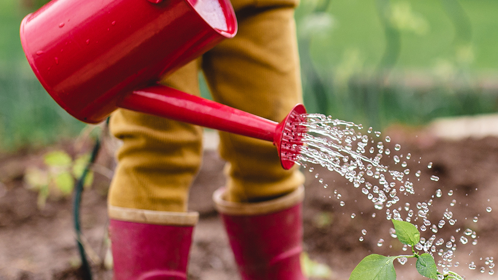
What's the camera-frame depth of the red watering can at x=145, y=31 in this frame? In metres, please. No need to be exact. Roughly 0.88 metres from the viewpoint.
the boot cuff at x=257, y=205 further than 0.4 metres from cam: Yep.
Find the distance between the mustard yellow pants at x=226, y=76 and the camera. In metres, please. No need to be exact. 1.03 metres or so.
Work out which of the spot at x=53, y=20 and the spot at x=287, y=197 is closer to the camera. It's the spot at x=53, y=20.
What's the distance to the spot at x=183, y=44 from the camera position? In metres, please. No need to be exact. Maybe 0.89 metres.
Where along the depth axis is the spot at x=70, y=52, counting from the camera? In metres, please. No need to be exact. Looks like 0.88 metres.
